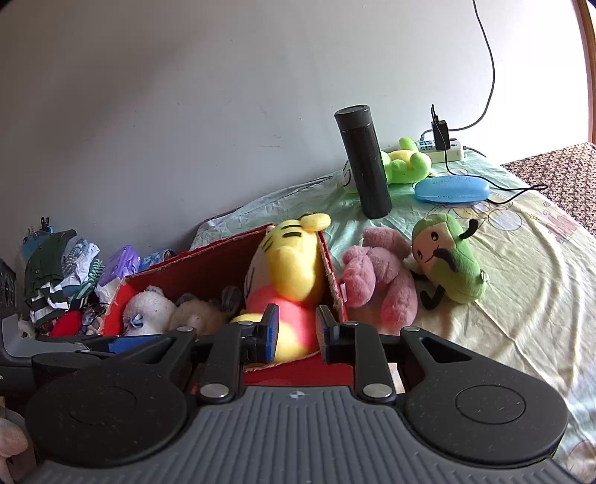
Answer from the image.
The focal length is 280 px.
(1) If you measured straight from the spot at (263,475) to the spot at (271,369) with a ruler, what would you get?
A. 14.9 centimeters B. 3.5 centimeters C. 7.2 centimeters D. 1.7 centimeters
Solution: A
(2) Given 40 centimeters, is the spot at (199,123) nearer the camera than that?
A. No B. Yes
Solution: A
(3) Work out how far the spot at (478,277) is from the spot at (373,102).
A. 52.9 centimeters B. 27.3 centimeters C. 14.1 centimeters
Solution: A
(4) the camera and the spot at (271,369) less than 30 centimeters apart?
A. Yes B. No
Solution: A
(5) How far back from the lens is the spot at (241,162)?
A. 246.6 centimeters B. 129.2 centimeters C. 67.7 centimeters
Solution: C
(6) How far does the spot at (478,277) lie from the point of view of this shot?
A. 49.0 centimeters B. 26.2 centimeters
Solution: B
